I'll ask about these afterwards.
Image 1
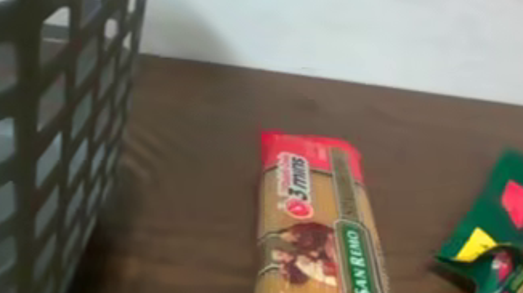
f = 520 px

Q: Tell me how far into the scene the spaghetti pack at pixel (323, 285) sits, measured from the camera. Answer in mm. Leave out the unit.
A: 296
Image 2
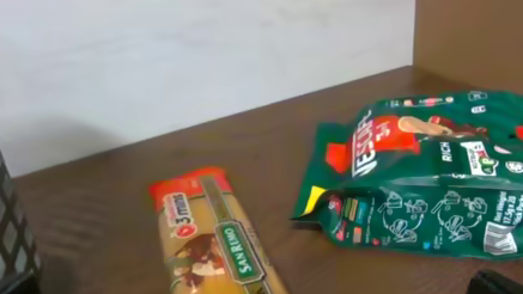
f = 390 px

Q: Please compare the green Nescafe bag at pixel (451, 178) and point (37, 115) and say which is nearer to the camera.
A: green Nescafe bag at pixel (451, 178)
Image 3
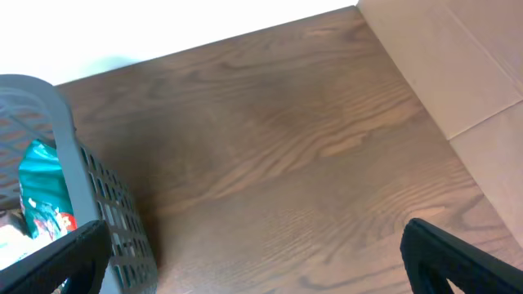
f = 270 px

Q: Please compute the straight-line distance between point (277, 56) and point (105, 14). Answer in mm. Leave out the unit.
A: 356
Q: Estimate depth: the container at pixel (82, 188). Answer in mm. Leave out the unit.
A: 221
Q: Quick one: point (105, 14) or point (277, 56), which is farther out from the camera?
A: point (277, 56)
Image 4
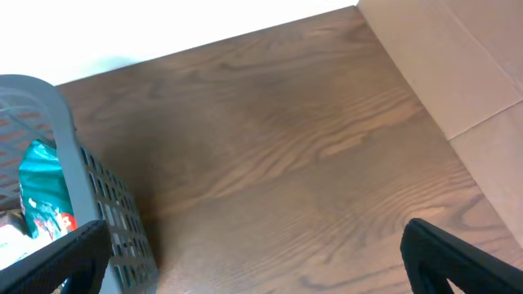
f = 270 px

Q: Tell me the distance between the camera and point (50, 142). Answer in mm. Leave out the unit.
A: 284
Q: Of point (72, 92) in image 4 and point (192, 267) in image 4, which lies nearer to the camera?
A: point (192, 267) in image 4
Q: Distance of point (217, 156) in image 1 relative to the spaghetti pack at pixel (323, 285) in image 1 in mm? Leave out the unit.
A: 186
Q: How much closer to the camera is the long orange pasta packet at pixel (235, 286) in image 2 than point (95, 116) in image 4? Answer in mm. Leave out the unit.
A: 269
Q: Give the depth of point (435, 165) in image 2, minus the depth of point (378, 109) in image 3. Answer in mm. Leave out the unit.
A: -281
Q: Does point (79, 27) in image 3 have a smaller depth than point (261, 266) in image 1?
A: Nope
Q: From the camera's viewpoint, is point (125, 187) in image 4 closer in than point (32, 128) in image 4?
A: Nope
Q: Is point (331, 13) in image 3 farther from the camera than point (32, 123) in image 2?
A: Yep
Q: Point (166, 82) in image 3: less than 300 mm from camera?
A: Nope
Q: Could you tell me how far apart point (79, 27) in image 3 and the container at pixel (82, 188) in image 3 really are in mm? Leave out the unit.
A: 403
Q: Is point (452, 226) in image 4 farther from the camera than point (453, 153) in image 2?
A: Yep
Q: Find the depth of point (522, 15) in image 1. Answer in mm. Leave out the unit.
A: 595
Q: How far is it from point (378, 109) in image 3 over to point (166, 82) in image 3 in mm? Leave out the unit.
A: 473
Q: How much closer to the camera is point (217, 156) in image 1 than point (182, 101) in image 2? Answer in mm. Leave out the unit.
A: 163
